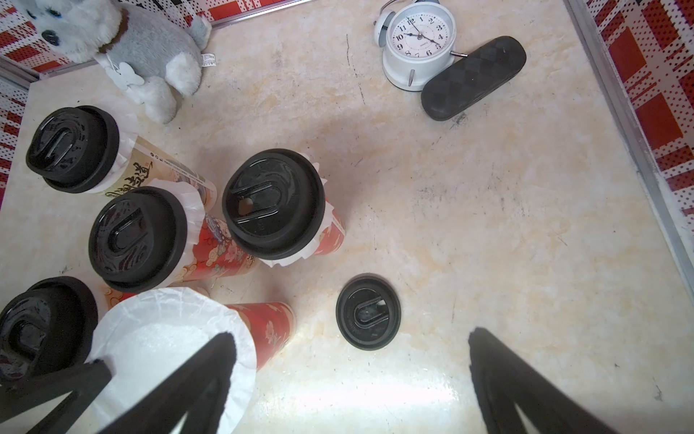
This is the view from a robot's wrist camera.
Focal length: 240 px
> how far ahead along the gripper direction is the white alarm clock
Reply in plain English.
Around 39.1 cm forward.
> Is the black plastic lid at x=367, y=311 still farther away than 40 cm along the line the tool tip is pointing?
nope
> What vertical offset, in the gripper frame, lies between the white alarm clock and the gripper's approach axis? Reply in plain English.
It's 15.2 cm up.
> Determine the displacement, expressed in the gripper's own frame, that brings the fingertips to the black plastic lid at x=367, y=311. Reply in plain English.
Move the gripper 2.2 cm right, 16.7 cm down and 17.5 cm forward.
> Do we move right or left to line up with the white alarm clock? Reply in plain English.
For the white alarm clock, it's right.
